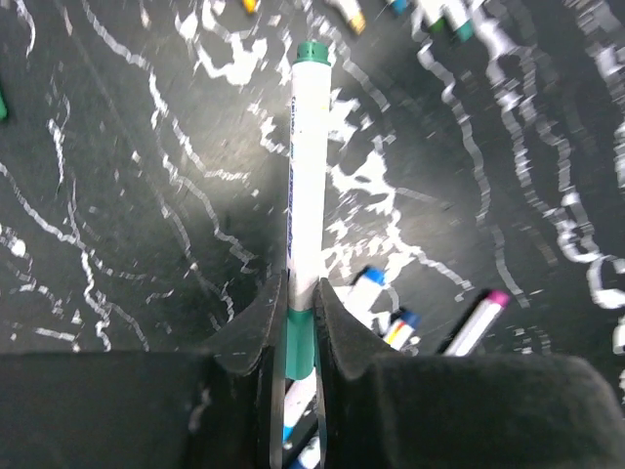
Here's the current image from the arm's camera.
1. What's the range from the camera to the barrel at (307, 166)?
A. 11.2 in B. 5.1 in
B
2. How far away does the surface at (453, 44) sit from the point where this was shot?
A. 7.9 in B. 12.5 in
A
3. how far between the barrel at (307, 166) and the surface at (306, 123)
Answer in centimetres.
1.4 cm.
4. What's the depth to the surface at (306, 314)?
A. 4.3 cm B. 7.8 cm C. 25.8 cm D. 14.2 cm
D
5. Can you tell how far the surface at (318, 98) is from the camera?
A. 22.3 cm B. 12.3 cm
B
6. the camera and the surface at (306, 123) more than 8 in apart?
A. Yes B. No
B
